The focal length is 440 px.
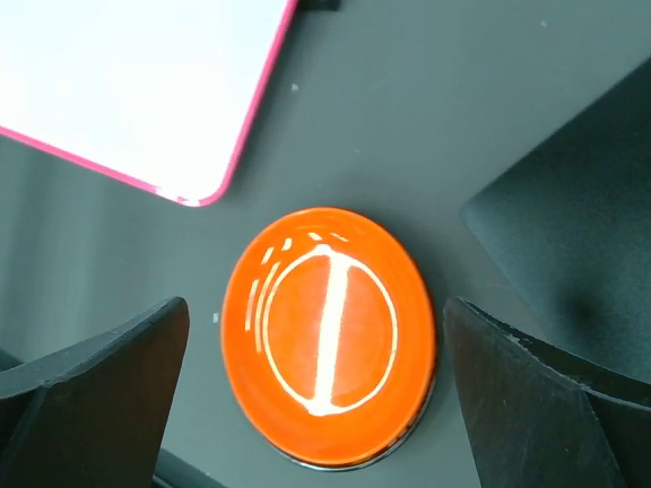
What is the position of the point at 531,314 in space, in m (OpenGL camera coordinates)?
(0.105, -0.036, -0.224)

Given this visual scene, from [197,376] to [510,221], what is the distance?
10.26 inches

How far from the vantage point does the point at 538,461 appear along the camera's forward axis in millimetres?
85

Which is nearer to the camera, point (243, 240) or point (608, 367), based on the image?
point (608, 367)

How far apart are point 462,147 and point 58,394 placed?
23.4cm

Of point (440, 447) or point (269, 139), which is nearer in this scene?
point (440, 447)

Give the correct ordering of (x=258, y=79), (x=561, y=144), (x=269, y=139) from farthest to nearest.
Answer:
(x=269, y=139) > (x=258, y=79) > (x=561, y=144)

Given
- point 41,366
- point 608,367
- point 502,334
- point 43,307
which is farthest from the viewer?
point 43,307

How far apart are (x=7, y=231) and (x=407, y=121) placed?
0.552 metres

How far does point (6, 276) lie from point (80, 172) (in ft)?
0.650

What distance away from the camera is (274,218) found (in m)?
0.326

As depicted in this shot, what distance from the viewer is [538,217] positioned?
0.226 metres

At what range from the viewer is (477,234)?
9.58 inches

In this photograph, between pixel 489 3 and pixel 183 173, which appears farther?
pixel 183 173

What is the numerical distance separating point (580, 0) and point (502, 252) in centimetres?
13.8

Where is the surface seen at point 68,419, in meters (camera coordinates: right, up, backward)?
(-0.046, -0.031, -0.078)

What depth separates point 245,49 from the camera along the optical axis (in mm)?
310

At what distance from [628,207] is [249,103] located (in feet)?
0.789

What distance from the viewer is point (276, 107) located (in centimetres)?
33.6

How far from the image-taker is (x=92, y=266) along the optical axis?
45.1 centimetres

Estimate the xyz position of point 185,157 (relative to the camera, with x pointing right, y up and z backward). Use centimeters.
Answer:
(-10.1, 6.3, -32.1)

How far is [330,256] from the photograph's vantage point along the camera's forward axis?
28.0cm

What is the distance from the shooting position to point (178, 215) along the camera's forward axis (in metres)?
0.385
